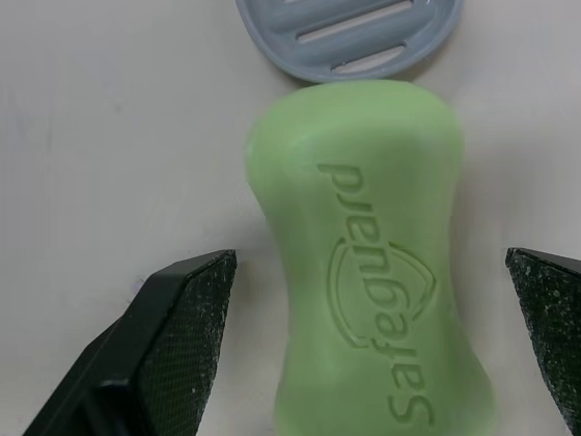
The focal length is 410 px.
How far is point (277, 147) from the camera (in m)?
0.081
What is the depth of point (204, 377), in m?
0.084
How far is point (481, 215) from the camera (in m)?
0.104
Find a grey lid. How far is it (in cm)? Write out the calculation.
Pixel: (395, 24)
Opposite edges: (249, 32), (450, 32)
Size in pixels = 450 − 249 = 201 px
Actual size ≈ 4.9 cm
Distance from the camera = focal length × actual size / size in pixels = 410 × 4.9 / 201 = 10.0 cm
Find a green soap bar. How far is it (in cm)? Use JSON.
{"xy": [386, 398], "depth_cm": 7.9}
